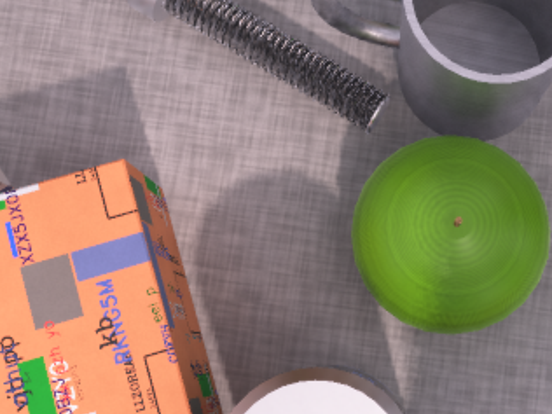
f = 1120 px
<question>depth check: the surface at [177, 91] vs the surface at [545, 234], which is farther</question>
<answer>That would be the surface at [177, 91].</answer>
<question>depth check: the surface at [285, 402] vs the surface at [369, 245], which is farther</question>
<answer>That would be the surface at [369, 245].</answer>
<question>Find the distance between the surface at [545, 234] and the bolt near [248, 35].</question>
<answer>It's about 150 mm.</answer>
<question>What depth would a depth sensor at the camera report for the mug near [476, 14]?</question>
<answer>That's 488 mm.</answer>
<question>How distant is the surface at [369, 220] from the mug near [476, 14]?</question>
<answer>122 mm</answer>
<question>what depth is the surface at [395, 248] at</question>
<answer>It's about 415 mm away.</answer>
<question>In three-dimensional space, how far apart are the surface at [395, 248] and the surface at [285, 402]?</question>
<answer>84 mm or so.</answer>
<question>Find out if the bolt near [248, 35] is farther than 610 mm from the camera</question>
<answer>no</answer>
